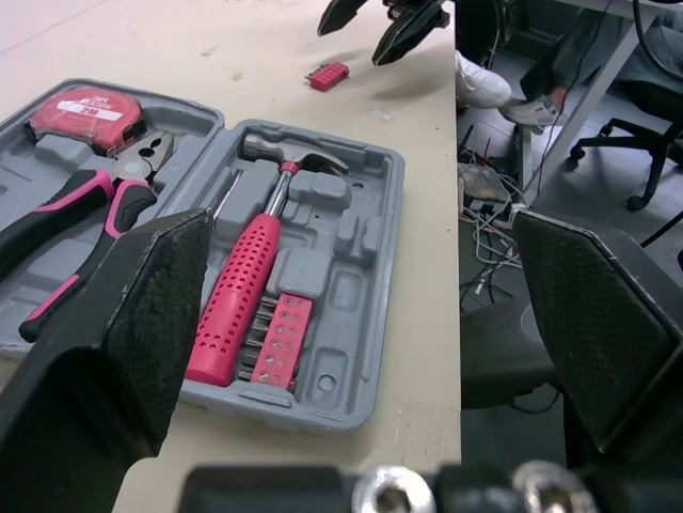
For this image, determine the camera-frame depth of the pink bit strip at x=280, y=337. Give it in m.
The pink bit strip at x=280, y=337 sits about 0.188m away.
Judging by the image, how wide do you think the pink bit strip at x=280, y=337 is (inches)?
Somewhere near 0.7in.
